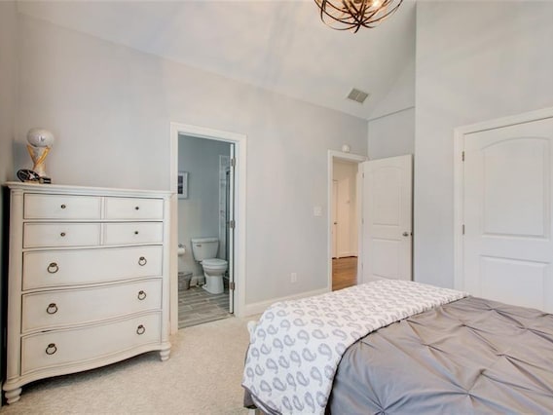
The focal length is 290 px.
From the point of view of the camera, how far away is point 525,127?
2.44 metres

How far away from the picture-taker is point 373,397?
0.97 meters

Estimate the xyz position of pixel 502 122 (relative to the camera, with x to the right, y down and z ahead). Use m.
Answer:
(1.91, -0.72, 2.54)

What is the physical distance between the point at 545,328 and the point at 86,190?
8.41ft

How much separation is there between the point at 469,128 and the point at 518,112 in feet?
1.12

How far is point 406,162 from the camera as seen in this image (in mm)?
3750

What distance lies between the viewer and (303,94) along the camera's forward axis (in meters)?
3.60

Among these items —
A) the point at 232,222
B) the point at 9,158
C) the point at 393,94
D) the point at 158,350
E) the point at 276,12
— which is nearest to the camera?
the point at 9,158

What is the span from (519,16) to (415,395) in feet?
10.1

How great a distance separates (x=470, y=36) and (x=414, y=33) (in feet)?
2.54

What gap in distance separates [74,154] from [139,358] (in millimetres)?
1670

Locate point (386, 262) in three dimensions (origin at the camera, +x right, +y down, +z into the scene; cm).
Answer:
(144, 73, 390)

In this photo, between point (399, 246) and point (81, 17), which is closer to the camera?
point (81, 17)

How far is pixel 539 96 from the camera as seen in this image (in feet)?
7.81

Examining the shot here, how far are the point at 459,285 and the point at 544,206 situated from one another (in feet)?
3.11

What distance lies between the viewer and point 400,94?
3976 millimetres

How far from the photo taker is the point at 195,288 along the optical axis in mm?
4142

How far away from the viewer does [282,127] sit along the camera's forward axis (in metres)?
3.48

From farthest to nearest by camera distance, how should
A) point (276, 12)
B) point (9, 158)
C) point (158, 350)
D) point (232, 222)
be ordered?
point (232, 222), point (276, 12), point (158, 350), point (9, 158)

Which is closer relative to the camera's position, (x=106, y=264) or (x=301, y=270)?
(x=106, y=264)

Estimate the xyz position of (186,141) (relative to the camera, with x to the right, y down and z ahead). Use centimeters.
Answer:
(-138, -100, 436)

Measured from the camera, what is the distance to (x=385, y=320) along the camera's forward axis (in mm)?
1302

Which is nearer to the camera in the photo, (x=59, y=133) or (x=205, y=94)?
(x=59, y=133)
